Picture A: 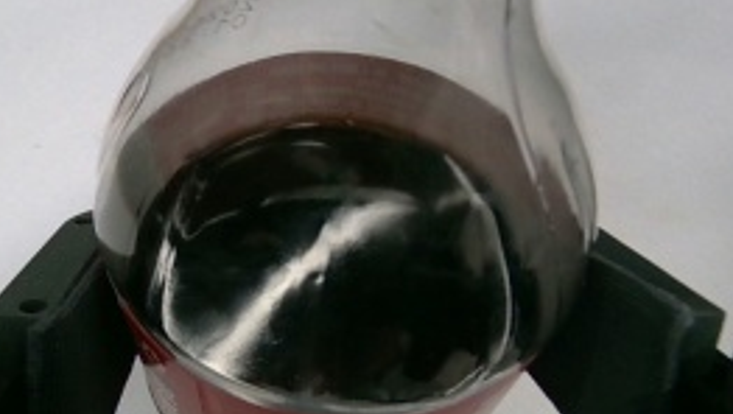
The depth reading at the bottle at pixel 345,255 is 2.8 inches.
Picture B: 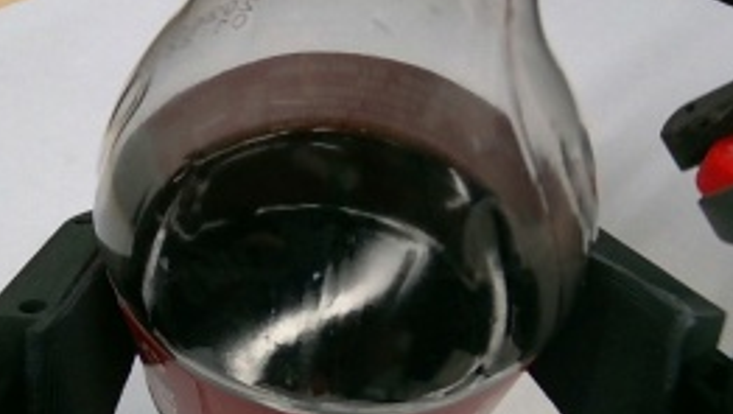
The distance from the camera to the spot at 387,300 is 2.8 inches.
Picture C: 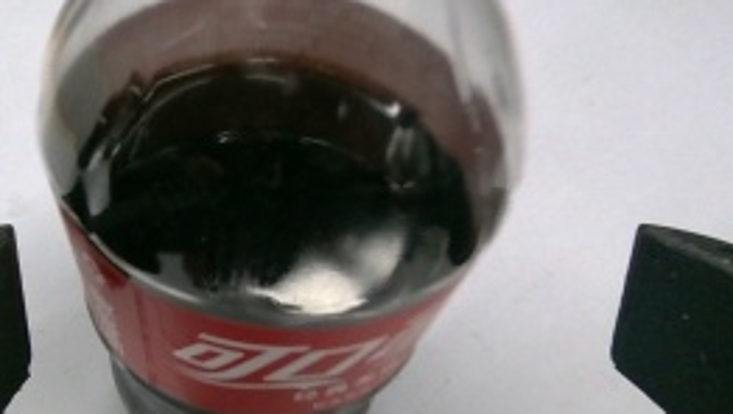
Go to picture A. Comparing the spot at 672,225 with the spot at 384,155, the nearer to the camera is the spot at 384,155.
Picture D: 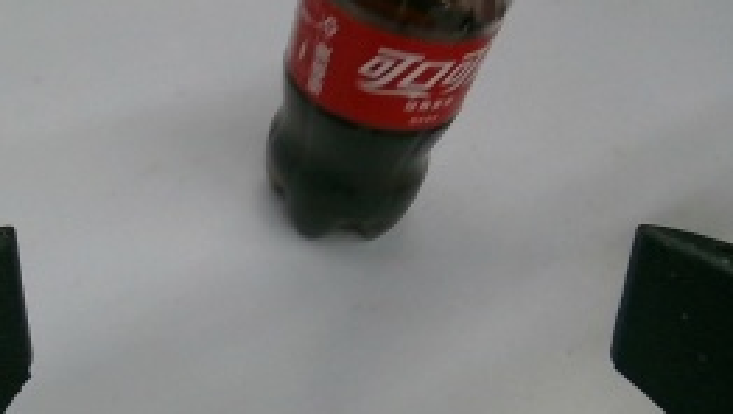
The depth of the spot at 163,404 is 7.1 inches.
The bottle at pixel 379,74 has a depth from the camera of 6.9 inches.
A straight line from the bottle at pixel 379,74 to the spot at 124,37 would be 6.7 inches long.
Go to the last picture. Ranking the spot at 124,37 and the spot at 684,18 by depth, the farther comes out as the spot at 684,18.
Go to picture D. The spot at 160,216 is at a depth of 8.9 inches.
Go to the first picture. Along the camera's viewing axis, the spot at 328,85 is 2.8 inches out.
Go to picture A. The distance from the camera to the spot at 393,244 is 2.8 inches.
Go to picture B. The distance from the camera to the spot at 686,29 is 17.6 inches.
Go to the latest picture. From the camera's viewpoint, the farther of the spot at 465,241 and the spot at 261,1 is the spot at 261,1.
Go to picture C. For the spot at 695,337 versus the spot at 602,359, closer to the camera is the spot at 695,337.
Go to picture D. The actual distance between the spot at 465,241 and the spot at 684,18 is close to 11.2 inches.
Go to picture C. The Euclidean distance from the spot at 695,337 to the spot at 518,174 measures 4.9 inches.
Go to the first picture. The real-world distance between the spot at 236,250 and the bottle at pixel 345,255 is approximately 0.5 inches.
